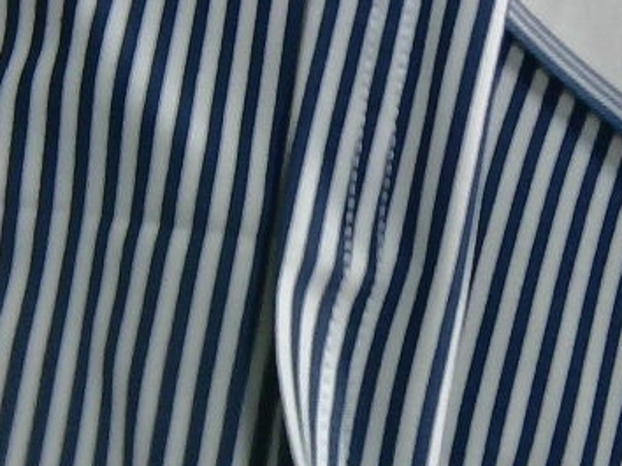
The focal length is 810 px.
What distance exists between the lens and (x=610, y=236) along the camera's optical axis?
0.154 m

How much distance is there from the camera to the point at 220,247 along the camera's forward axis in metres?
0.157

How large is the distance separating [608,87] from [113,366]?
4.28 inches

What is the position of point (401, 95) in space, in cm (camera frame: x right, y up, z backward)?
(1.7, 2.6, -15.5)

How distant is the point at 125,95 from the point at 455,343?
0.079 meters

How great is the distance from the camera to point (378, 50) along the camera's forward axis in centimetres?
15.5

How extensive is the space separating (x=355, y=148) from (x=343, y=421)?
5.2 cm

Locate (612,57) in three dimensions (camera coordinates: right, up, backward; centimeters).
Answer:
(5.9, 3.4, -15.3)

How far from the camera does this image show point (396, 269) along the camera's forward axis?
156 millimetres

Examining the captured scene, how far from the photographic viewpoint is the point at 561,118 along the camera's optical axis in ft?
0.511

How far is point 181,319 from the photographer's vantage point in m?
0.156

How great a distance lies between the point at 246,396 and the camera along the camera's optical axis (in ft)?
0.509

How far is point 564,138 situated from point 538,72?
14mm

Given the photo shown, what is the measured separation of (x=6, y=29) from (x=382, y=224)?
0.084 meters

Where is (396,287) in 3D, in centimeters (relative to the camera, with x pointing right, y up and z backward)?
(1.6, -1.0, -15.6)

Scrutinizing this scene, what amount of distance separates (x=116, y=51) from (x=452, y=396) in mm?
93

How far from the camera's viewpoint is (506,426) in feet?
0.507

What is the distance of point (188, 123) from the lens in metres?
0.158
